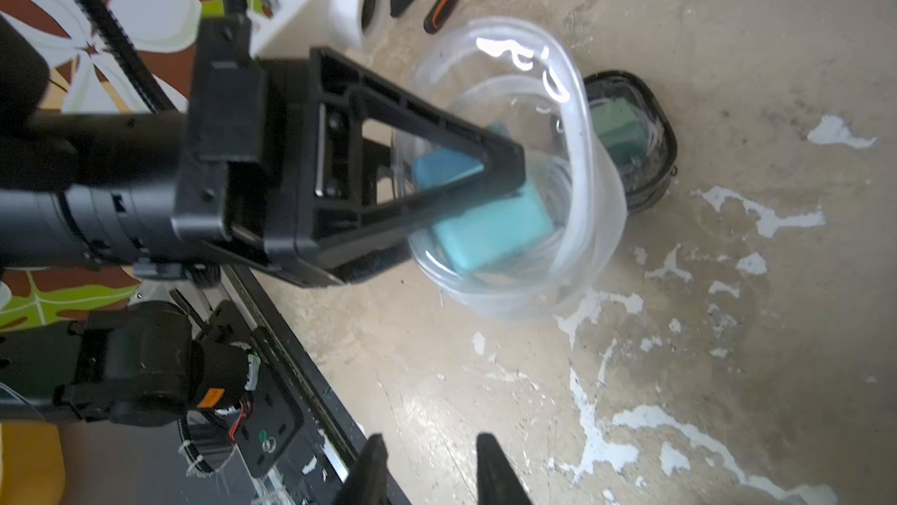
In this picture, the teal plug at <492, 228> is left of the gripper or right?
right
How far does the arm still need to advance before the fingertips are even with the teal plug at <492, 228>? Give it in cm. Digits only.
5.6
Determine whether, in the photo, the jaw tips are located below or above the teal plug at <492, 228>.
below
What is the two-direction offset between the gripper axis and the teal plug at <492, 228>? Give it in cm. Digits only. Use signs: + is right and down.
2.3, -4.0
